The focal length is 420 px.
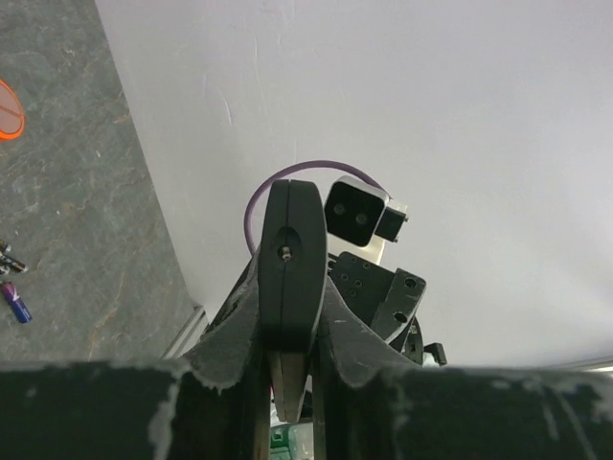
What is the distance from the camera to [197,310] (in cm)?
83.2

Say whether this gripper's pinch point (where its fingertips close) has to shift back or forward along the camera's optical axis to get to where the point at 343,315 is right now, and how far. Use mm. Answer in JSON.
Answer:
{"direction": "back", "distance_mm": 46}

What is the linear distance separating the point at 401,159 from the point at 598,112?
0.345 meters

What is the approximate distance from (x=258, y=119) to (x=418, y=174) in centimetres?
31.4

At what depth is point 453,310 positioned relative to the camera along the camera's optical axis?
2.750ft

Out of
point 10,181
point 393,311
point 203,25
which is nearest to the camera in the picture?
point 393,311

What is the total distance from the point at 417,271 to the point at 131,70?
65.7 centimetres

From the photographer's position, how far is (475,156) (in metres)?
0.760

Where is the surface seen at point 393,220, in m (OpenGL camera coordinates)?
(0.062, 0.007, -0.301)

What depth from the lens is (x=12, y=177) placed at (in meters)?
0.431

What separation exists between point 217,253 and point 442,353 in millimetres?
461

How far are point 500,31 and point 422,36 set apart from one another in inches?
5.09

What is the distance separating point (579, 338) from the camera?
839mm

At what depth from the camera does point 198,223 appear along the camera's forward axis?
2.661 ft

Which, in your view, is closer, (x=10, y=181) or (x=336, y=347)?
(x=336, y=347)

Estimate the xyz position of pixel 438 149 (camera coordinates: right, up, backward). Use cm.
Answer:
(24.0, 14.6, -76.1)

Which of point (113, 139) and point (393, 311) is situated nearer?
point (393, 311)

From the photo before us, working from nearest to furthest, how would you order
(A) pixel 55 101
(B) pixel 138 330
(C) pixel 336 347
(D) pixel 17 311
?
(C) pixel 336 347, (D) pixel 17 311, (A) pixel 55 101, (B) pixel 138 330

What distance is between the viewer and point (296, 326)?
0.089m

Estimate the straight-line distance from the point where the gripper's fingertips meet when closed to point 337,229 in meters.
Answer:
0.167

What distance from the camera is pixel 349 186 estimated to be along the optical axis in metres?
0.304

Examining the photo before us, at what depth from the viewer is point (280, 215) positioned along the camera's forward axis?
9.3 cm

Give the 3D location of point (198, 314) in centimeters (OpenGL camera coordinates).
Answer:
(-21.9, -17.2, -83.3)

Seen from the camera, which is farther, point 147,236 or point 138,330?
point 147,236

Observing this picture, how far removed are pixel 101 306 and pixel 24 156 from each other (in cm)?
20.3

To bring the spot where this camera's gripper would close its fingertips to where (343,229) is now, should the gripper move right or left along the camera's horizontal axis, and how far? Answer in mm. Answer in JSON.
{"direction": "right", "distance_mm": 32}

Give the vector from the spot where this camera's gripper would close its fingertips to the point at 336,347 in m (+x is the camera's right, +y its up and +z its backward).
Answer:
(0.011, -0.005, 0.065)
